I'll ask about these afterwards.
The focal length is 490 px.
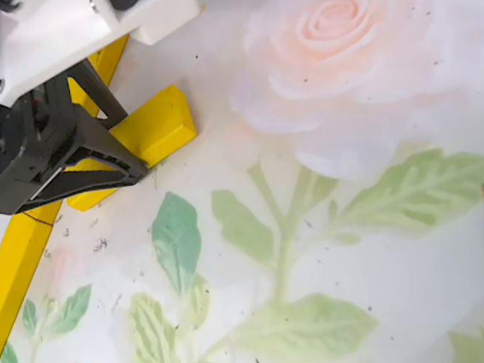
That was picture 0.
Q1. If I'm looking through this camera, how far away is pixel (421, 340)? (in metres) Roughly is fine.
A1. 0.20

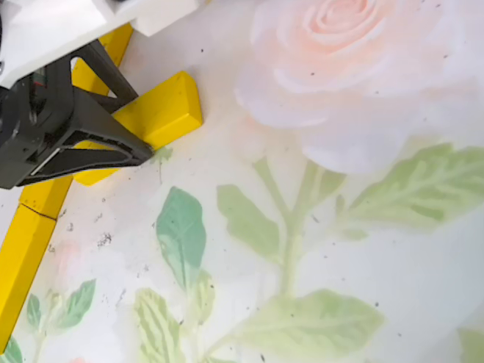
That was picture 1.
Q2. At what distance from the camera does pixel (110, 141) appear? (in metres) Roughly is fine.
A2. 0.27

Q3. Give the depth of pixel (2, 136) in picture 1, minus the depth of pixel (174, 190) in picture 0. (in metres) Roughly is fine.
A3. -0.07

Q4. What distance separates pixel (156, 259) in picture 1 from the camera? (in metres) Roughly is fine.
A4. 0.27

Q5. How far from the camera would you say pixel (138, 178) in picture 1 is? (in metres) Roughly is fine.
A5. 0.29

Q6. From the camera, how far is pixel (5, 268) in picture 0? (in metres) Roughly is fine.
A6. 0.30

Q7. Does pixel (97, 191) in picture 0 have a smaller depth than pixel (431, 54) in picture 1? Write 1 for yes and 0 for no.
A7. 0

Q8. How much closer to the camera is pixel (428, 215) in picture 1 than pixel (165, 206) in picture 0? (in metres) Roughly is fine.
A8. 0.06

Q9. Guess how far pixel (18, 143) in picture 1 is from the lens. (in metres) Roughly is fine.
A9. 0.20

